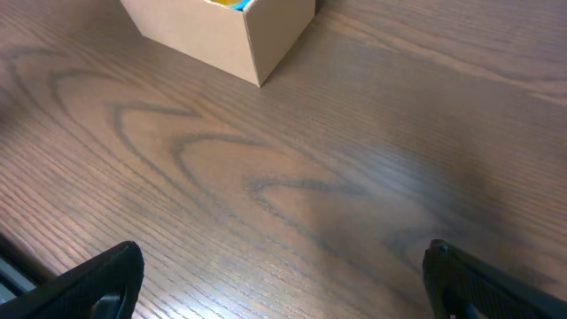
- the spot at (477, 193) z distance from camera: 26.2 cm
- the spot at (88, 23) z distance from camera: 40.3 cm
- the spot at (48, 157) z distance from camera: 31.3 cm
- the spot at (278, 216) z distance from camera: 26.7 cm
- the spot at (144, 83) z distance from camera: 34.7 cm
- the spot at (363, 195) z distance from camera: 26.9 cm
